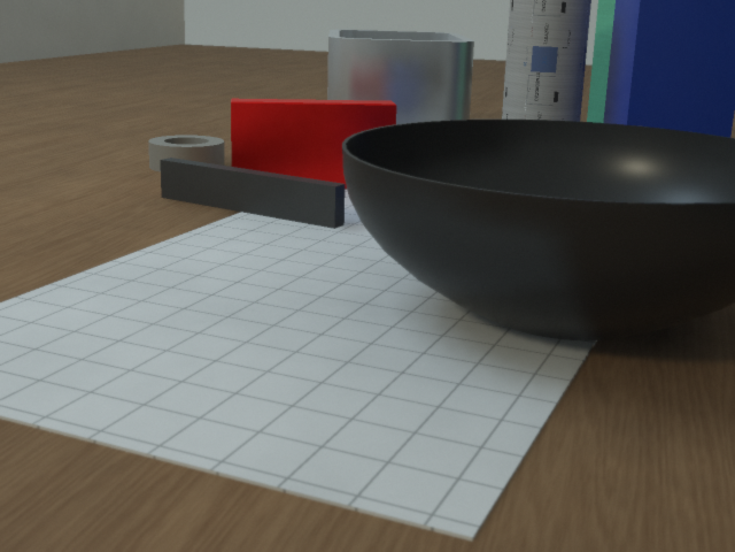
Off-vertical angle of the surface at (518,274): 31°
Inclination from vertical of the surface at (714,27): 0°
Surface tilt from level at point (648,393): 0°
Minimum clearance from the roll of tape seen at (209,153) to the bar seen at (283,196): 7.5cm
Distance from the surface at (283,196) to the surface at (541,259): 26.1cm
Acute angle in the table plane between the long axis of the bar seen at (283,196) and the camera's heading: 59°
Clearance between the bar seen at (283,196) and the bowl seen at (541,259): 7.9cm
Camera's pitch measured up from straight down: 73°
